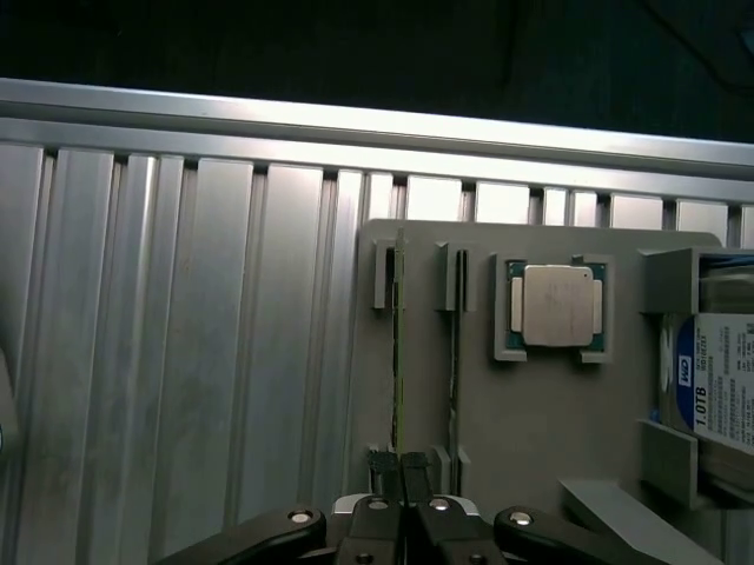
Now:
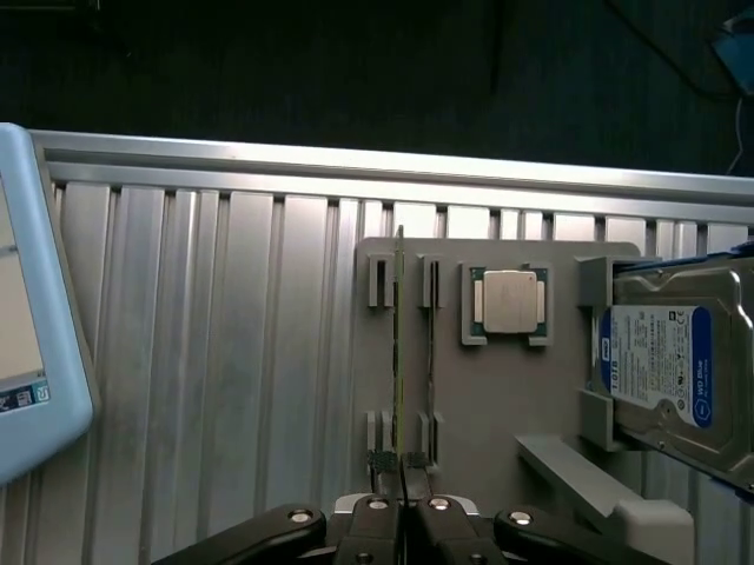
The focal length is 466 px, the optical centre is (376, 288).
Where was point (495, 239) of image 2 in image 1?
[537, 225]
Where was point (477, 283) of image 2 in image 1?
[515, 280]
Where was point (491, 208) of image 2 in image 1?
[532, 186]
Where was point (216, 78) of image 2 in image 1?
[212, 60]
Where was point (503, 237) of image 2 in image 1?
[547, 222]
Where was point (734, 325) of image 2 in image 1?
out of view
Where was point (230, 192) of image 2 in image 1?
[198, 158]
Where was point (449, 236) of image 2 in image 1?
[478, 219]
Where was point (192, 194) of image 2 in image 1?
[150, 160]
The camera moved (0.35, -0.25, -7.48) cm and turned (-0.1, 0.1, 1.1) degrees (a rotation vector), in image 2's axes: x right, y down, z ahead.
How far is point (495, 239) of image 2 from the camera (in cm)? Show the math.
In image 1: (537, 225)
Lens distortion: small
Corrected for the turn = (537, 225) rotated by (0.1, -0.1, -1.1) degrees = (535, 221)
Parallax in x = 535 − 495 = 40 px
Pixels from centre = 535 − 376 = 159 px
Depth = (focal length × move right − pixels from centre × move ahead) / parallax = (466 × 0.35 − 159 × (-7.48)) / 40 = (163.1 − (-1189.32)) / 40 = 1352.42 / 40 = 33.8 cm
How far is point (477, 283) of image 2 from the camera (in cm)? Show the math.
In image 1: (515, 280)
Lens distortion: small
Corrected for the turn = (515, 280) rotated by (0.1, -0.1, -1.1) degrees = (514, 277)
Parallax in x = 514 − 477 = 37 px
Pixels from centre = 514 − 376 = 138 px
Depth = (focal length × move right − pixels from centre × move ahead) / parallax = (466 × 0.35 − 138 × (-7.48)) / 37 = (163.1 − (-1032.24)) / 37 = 1195.34 / 37 = 32.3 cm
